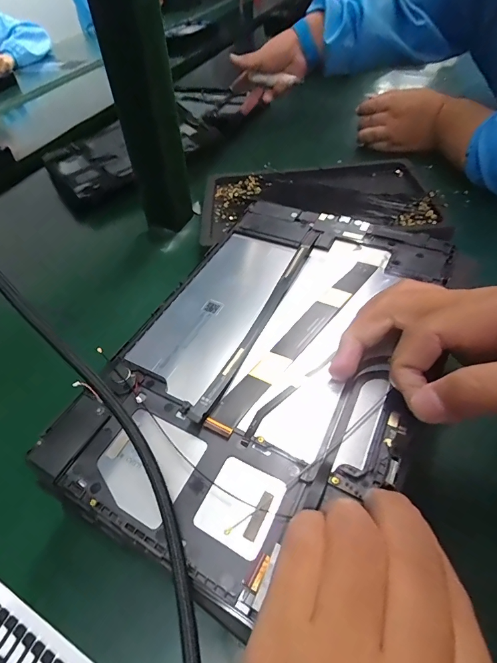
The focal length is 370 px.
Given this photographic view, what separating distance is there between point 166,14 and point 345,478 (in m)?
2.274

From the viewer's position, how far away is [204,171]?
1.730 feet

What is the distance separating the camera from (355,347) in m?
0.185

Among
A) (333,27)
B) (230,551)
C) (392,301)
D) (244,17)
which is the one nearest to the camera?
(230,551)

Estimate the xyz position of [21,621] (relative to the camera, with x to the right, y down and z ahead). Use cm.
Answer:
(-12.2, 15.4, 19.5)

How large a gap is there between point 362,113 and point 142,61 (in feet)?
1.116

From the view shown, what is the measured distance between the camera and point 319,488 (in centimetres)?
15.8

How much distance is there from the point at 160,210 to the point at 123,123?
91 mm

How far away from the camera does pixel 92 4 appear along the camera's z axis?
27.5 cm

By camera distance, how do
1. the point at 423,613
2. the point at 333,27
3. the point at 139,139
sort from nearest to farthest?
the point at 423,613, the point at 139,139, the point at 333,27

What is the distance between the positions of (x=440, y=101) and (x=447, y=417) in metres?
0.495

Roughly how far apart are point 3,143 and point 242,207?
47.12 inches

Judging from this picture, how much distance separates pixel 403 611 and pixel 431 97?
0.573 meters

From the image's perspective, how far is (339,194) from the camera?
0.427 m

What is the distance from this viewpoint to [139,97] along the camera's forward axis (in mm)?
323

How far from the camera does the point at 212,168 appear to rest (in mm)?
540

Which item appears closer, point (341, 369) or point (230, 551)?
point (230, 551)

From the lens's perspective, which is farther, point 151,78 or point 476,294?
point 151,78

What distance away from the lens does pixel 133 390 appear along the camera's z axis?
189mm

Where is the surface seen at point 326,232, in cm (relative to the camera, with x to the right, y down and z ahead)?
(5.4, -7.0, 26.7)

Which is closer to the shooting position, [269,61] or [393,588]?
[393,588]

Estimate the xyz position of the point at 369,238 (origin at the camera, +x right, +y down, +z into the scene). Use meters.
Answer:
(0.081, -0.064, 0.261)

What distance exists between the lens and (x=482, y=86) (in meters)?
0.554
